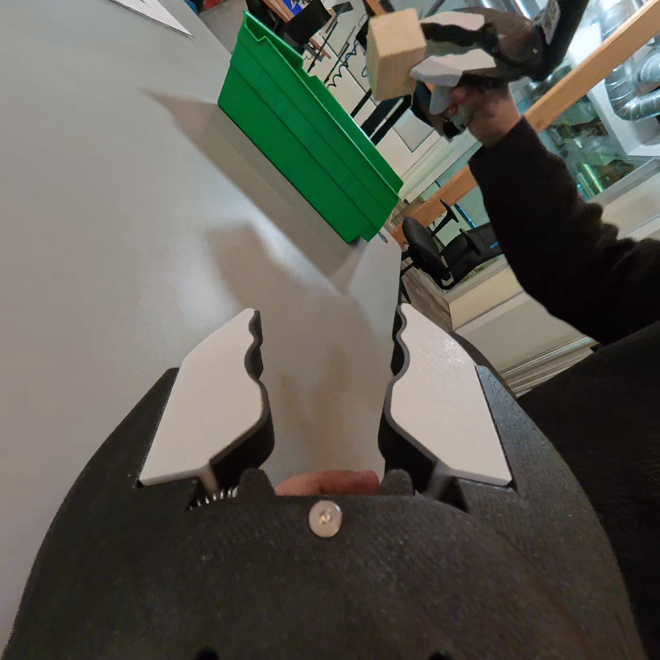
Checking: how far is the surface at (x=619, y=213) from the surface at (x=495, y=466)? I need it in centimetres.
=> approximately 412.4 cm
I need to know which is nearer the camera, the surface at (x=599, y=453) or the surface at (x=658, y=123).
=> the surface at (x=599, y=453)
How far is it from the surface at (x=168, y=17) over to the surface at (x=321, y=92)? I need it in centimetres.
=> approximately 25.3 cm
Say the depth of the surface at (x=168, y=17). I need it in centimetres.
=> approximately 43.1 cm
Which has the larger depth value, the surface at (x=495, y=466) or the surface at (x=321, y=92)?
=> the surface at (x=321, y=92)
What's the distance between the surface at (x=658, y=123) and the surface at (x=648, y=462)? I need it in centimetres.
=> approximately 485.0 cm
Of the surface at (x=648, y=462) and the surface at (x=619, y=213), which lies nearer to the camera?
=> the surface at (x=648, y=462)
